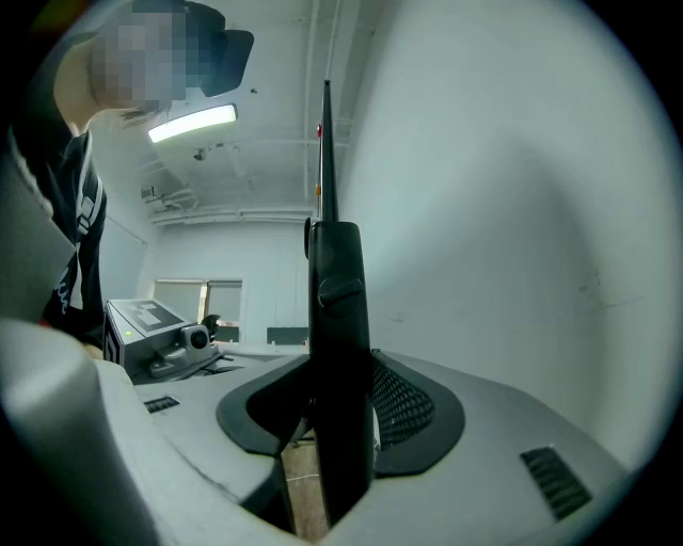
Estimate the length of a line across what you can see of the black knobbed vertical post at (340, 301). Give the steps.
True size ~ 3.5 cm
Edge pixels: (309, 303), (366, 301)
Apparent size = sqrt((366 - 309)**2 + (303 - 301)**2) = 57 px
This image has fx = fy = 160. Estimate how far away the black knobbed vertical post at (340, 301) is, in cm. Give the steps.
Depth = focal length * true size / apparent size = 160 * 3.5 / 57 = 9.8 cm
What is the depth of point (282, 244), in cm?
246.8
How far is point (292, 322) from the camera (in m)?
2.125
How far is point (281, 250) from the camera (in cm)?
243.8
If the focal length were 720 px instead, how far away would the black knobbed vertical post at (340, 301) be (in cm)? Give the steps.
Depth = focal length * true size / apparent size = 720 * 3.5 / 57 = 44.2 cm
